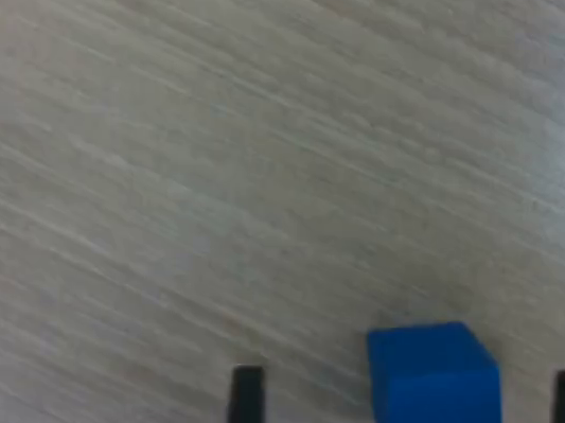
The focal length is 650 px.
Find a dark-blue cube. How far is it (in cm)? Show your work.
Pixel: (434, 374)
Endpoints: (370, 372), (498, 372)
Size in the image = 498 - 370 = 128 px
Real size ~ 3.0 cm
Depth = focal length * real size / size in the image = 650 * 3.0 / 128 = 15.2 cm
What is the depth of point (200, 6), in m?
0.15
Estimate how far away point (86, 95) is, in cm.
15.5
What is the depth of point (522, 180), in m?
0.16
